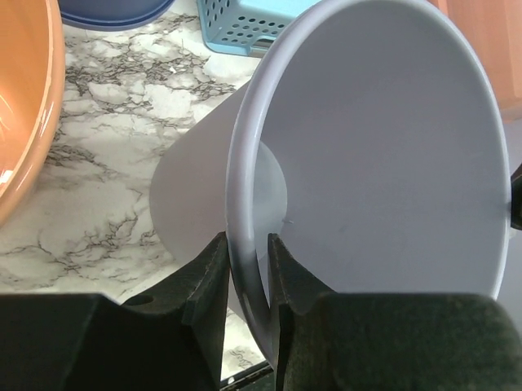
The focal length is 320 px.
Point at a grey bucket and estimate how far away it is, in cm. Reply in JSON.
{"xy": [369, 134], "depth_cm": 26.7}
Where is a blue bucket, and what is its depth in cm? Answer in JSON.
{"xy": [102, 15], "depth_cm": 34.8}
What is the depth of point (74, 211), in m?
0.331
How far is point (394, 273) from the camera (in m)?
0.268
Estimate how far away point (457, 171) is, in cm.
26.1
